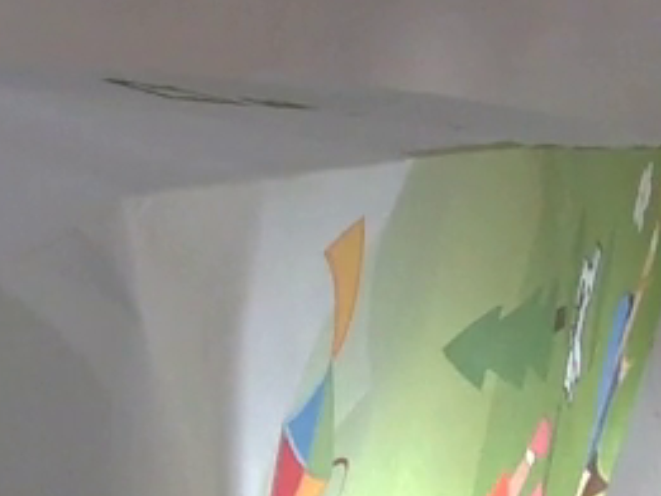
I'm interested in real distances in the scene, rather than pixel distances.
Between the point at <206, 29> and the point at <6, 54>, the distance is 0.119 meters.
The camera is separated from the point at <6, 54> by 0.470 meters.
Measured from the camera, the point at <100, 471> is 0.064 meters away.
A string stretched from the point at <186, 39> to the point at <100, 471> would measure 0.369 meters.
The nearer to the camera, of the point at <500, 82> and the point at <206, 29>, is the point at <500, 82>.
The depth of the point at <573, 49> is 0.340 meters.
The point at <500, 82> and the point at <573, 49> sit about 0.025 meters from each other.
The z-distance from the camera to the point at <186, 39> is 0.416 meters.
